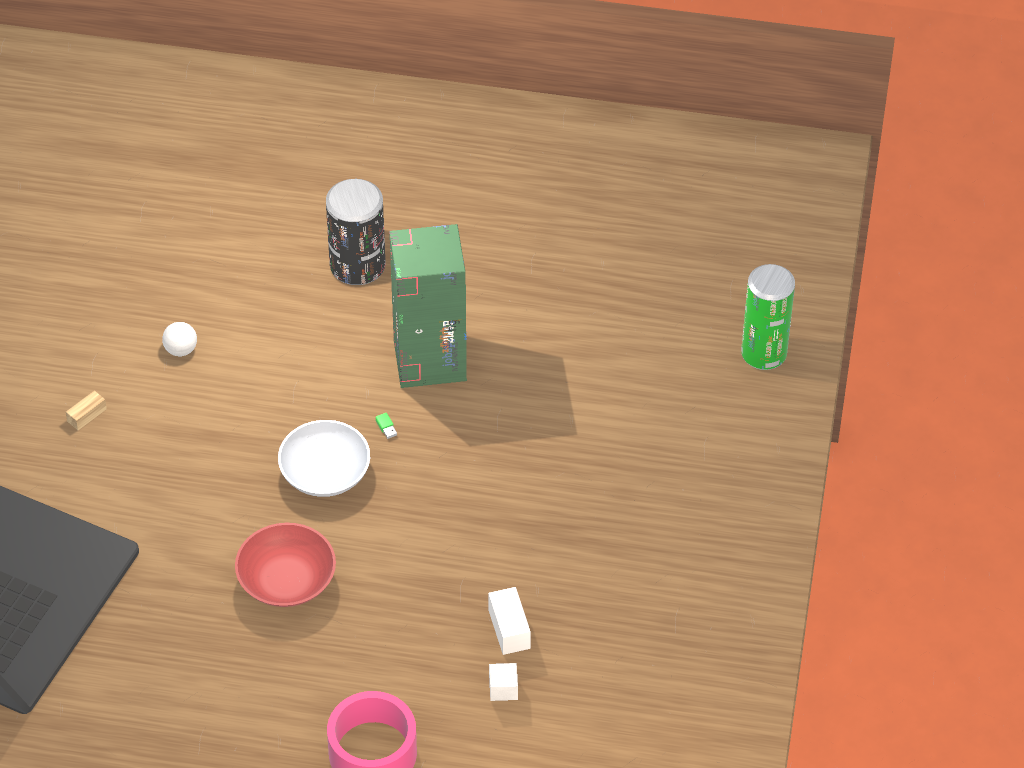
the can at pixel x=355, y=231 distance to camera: 12.1 feet.
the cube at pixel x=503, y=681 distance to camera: 11.2 feet.
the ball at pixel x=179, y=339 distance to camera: 12.1 feet.
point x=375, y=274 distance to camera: 12.4 feet.
